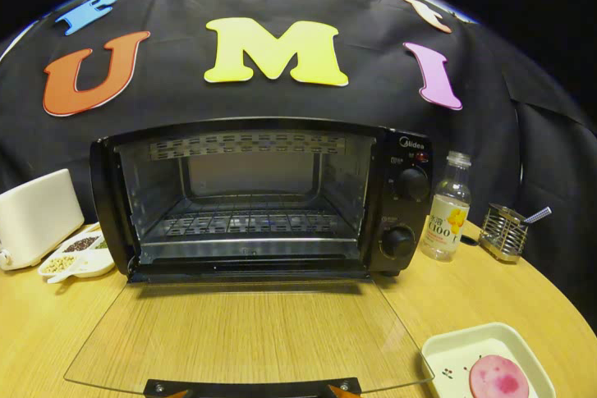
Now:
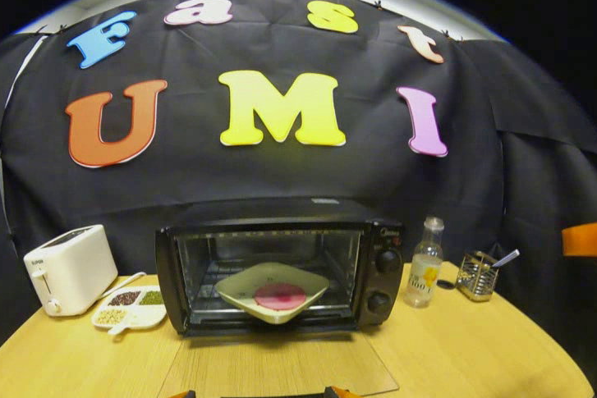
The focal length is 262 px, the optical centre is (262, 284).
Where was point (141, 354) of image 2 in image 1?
[82, 307]
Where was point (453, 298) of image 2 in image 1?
[478, 255]
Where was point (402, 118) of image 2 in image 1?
[411, 69]
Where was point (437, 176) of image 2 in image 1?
[451, 131]
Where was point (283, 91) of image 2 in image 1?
[277, 35]
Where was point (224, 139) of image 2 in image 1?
[208, 76]
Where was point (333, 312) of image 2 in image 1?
[335, 251]
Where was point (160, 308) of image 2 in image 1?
[115, 253]
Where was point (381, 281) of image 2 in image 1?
[401, 208]
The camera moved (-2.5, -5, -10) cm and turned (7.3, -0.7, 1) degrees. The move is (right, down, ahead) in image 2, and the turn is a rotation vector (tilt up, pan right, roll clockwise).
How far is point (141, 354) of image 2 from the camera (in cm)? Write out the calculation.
Match in image 1: (82, 307)
Lens distortion: too large to triangulate
Depth ~ 34.1 cm
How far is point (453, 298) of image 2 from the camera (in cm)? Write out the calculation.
Match in image 1: (478, 255)
Lens distortion: too large to triangulate
Depth ~ 43.8 cm
